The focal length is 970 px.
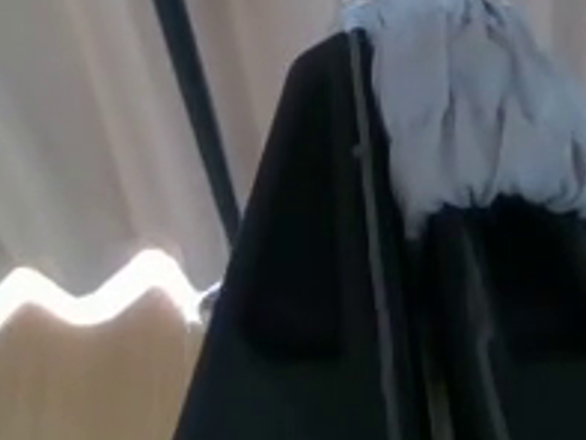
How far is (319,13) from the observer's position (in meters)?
1.014

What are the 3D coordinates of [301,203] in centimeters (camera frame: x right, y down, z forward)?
(0.1, -0.2, 8.7)

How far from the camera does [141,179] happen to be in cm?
122.4

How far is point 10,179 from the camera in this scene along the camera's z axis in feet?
3.952

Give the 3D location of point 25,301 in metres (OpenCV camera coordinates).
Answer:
(-0.380, 0.110, 1.420)

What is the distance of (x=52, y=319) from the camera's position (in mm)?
1404

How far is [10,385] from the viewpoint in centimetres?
135.4

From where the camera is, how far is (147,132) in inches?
44.78

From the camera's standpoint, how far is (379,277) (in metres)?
0.084

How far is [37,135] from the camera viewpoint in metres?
1.135

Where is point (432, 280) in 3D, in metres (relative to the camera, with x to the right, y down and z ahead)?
(0.012, 0.005, 0.086)

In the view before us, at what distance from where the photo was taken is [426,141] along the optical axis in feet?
0.295
